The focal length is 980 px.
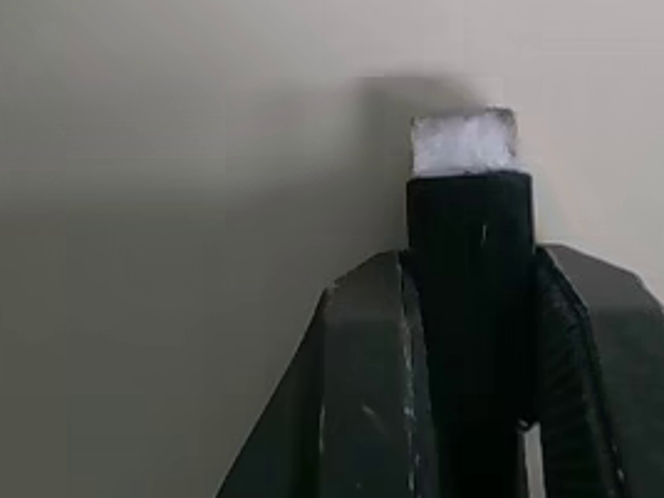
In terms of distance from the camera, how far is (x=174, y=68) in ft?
0.336

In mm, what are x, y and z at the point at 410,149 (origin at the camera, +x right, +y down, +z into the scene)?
(8, -11, 103)

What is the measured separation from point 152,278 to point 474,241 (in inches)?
1.28

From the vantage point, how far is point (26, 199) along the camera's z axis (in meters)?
0.100

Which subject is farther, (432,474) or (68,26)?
(68,26)

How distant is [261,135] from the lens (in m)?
0.102

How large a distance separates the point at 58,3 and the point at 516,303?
0.056 m

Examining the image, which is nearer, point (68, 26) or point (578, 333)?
point (578, 333)

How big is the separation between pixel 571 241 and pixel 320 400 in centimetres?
4.2

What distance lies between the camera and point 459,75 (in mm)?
104

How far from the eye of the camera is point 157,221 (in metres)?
0.101

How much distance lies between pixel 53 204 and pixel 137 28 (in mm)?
20

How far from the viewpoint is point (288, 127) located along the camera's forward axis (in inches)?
4.04

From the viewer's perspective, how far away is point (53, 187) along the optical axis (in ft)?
0.329

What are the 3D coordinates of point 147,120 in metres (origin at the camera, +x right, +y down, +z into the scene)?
(-0.019, -0.013, 0.102)

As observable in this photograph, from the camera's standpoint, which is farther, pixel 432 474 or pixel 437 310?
pixel 437 310

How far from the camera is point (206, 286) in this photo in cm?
10.0

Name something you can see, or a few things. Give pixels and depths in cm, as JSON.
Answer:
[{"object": "black-capped marker", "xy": [474, 251], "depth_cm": 9.4}]
